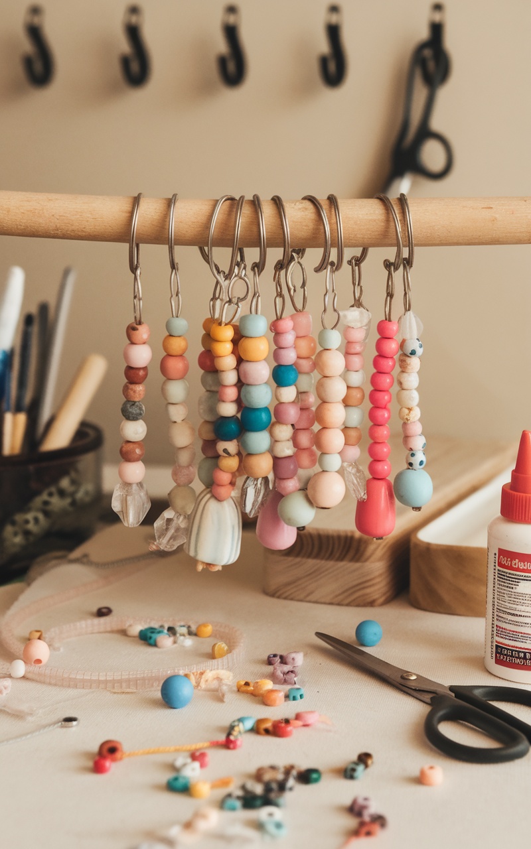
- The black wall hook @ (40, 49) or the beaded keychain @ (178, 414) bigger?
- the beaded keychain
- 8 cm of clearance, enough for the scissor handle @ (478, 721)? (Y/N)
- Y
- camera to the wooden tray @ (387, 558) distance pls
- 62.6 cm
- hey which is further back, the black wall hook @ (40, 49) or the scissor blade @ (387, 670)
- the black wall hook
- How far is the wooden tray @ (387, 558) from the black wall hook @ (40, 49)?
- 42.4 cm
